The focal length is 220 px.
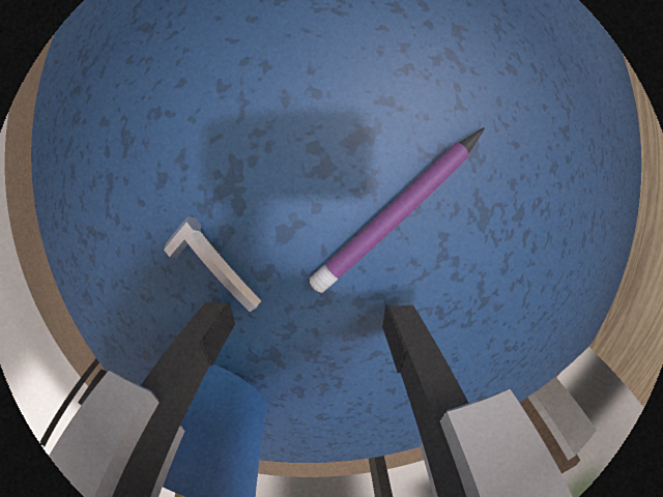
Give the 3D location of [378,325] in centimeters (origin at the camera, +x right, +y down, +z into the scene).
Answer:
(2.4, 4.0, 10.6)

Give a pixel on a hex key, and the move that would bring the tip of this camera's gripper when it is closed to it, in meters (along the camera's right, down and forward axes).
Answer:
[211, 260], offset (-0.038, -0.026, -0.013)

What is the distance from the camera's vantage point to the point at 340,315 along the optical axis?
0.336 ft

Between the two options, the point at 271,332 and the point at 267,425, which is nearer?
the point at 271,332

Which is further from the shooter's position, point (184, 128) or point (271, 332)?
point (271, 332)

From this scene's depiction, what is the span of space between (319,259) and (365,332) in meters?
0.048

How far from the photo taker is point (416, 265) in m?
0.095

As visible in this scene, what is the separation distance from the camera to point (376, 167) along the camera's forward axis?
0.079 meters

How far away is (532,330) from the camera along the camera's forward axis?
12.9 centimetres

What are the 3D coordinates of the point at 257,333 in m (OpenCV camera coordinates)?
(-0.039, 0.045, 0.104)

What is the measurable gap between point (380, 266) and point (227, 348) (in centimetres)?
9.7

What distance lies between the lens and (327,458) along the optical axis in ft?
0.625

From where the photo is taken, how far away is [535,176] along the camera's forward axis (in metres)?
0.082

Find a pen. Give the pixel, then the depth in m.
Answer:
[394,213], 0.078 m

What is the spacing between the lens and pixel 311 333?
0.106 m

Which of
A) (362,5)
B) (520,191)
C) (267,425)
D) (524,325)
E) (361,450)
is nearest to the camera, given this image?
(362,5)

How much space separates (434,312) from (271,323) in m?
0.086

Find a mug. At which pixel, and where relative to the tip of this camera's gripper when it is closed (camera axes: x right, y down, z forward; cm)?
[220,439], offset (-4.7, 7.0, -2.2)

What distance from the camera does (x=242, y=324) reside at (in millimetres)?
102

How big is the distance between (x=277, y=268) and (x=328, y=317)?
0.035 m
